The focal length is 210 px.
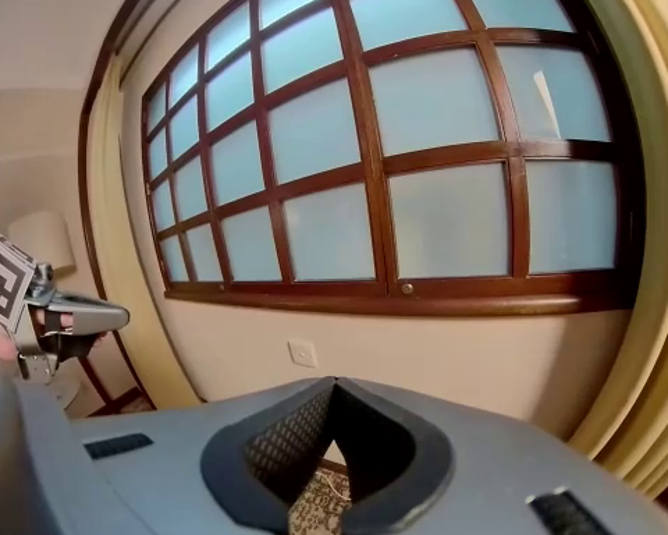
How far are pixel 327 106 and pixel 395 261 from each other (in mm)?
390

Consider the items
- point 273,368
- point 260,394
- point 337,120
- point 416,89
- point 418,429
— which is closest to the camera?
point 418,429

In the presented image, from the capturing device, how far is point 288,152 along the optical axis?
0.49 m

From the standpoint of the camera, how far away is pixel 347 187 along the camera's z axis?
1.472 ft

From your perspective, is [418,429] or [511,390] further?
[511,390]

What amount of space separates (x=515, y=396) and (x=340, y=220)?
0.63m

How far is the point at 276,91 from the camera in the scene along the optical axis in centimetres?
44.8

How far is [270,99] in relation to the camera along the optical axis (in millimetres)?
463

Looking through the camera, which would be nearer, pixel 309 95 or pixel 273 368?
pixel 309 95

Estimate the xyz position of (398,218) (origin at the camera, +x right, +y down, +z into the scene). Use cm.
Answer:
(13.5, -10.3, 42.0)

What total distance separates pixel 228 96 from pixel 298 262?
59.1 cm

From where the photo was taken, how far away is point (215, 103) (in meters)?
0.55

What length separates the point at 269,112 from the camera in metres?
0.48

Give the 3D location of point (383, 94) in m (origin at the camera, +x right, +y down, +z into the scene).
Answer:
(0.103, -0.366, 0.361)

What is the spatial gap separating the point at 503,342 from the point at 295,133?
0.69 meters

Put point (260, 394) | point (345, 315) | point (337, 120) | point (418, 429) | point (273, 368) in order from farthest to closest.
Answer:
point (273, 368) → point (345, 315) → point (337, 120) → point (260, 394) → point (418, 429)

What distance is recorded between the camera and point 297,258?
1.820 ft

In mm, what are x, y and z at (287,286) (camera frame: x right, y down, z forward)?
(-133, 54, 589)

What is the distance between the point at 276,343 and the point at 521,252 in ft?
2.33

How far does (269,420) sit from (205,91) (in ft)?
3.16

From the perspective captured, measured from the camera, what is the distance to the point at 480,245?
0.36 meters

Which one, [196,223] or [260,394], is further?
[196,223]

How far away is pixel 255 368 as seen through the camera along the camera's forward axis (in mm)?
769
